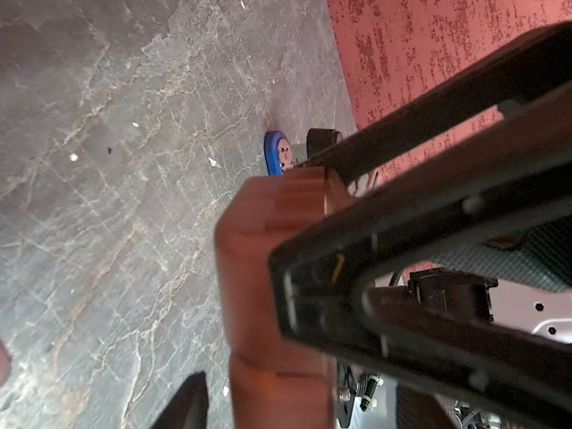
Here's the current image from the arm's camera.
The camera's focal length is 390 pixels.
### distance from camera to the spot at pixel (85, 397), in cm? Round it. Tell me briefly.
Looks like 16 cm.

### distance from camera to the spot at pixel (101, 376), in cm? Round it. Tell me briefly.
Looks like 17 cm.

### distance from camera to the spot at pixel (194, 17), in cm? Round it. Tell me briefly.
Looks like 24 cm.

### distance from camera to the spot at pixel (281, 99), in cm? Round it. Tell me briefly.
Looks like 35 cm.

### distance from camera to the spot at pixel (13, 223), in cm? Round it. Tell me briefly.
Looks like 14 cm.

